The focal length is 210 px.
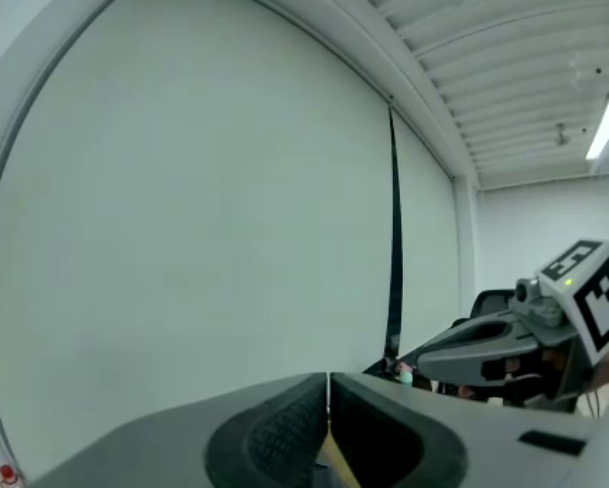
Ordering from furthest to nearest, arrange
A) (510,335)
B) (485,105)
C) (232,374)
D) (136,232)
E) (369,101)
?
(485,105), (369,101), (232,374), (136,232), (510,335)

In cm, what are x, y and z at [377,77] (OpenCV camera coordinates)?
(51.7, -126.3, 133.3)

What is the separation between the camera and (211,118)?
0.64 m

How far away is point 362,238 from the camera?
1110 millimetres

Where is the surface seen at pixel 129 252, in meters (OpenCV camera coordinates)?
(-0.442, 0.013, 0.461)

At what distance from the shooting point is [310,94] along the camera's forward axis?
0.96 meters

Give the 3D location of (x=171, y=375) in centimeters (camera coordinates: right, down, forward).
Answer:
(-37.1, 34.8, 47.2)

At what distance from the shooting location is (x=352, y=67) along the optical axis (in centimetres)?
123.1

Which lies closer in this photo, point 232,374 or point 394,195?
point 232,374

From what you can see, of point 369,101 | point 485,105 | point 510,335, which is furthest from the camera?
point 485,105

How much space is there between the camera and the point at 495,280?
2.52 m

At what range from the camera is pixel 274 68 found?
835 mm

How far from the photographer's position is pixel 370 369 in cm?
89.9

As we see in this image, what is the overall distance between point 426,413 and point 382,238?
1.27 m

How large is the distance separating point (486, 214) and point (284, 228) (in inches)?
144.65

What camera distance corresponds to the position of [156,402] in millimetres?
423

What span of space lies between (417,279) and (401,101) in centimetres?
148.7

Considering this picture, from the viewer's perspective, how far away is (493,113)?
1.63 m

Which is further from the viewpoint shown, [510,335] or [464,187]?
[464,187]

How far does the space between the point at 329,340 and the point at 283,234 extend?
513 millimetres

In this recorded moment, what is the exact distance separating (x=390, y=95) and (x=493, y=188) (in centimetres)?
276.9

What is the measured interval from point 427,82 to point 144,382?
2.56m

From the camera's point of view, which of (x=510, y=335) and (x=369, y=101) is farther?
(x=369, y=101)
